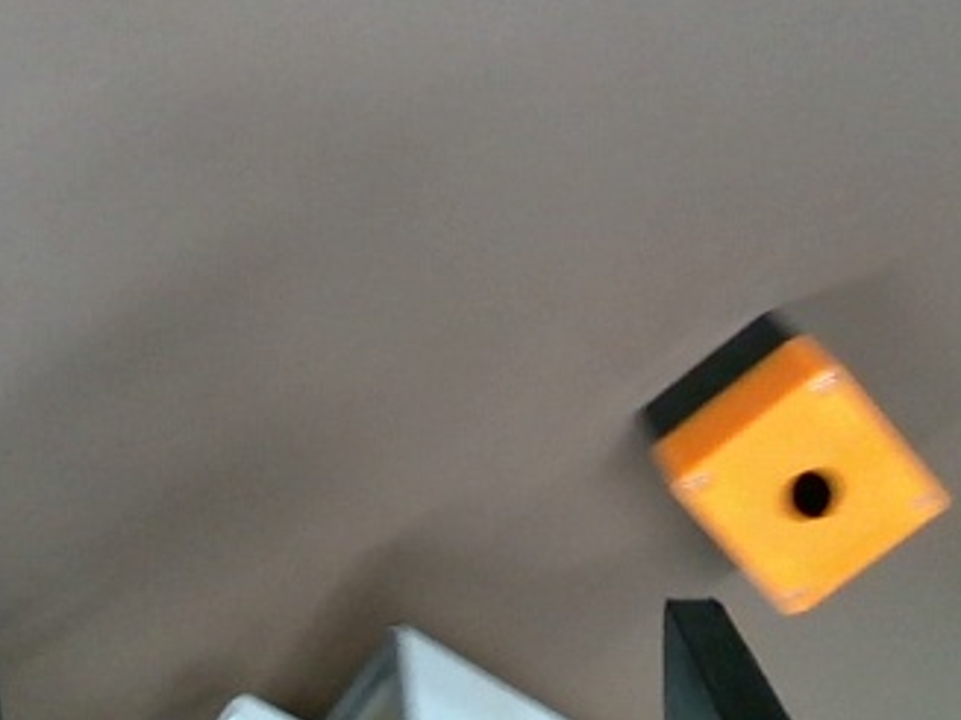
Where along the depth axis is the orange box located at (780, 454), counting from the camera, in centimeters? The orange box located at (780, 454) sits about 41.8 centimeters away.
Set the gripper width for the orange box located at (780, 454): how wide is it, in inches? Just about 3.8 inches.
